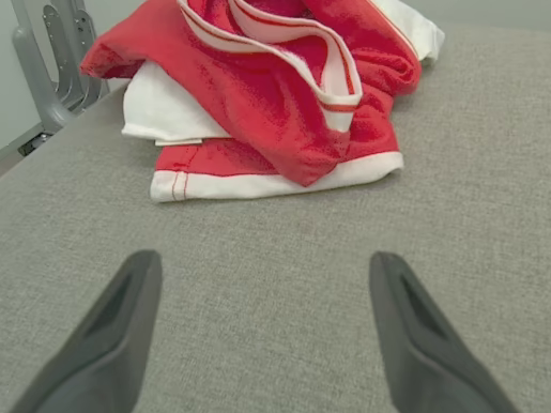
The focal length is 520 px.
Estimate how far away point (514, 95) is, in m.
0.320
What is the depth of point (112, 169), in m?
0.299
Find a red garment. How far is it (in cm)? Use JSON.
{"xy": [284, 87], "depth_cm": 25.5}
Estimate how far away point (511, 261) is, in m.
0.220
